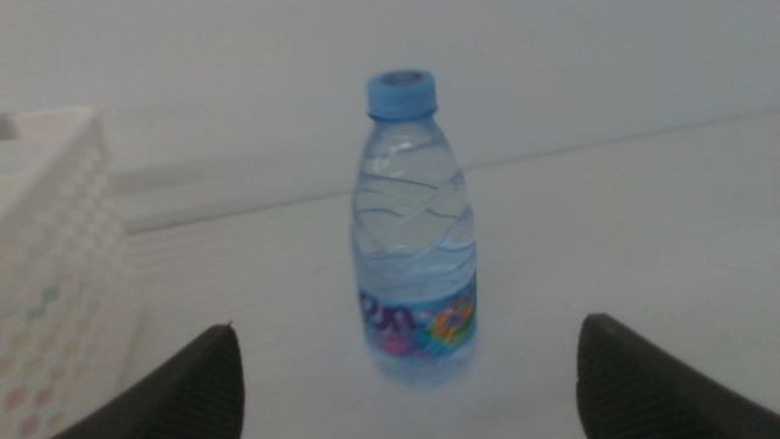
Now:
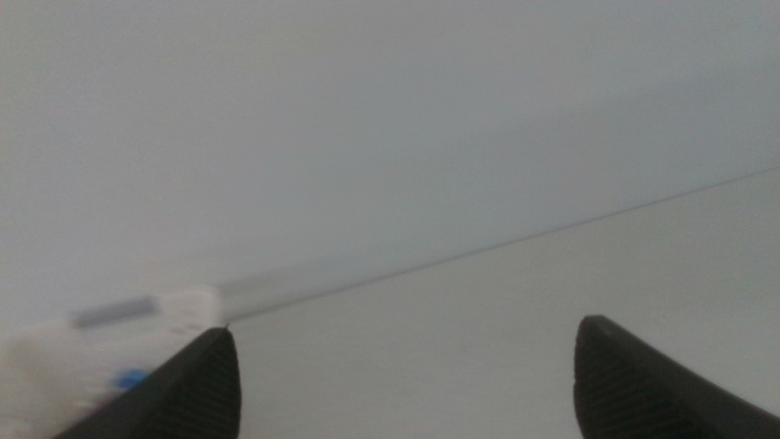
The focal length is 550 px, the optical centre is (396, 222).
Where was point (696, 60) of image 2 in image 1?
out of view
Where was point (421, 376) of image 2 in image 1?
hidden
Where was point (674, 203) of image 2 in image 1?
[751, 129]
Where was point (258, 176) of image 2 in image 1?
out of view
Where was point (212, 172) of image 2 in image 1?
out of view
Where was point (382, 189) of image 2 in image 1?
[367, 52]
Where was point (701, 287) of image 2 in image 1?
out of view
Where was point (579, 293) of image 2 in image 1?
[633, 209]
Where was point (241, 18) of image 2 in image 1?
out of view
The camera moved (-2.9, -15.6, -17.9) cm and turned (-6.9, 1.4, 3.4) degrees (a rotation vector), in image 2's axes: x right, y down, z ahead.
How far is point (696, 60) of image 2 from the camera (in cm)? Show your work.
In image 1: out of view, so can't triangulate
Depth ≈ 62.8 cm
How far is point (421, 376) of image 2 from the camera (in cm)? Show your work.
In image 1: hidden, so can't triangulate
Depth ≈ 56.6 cm
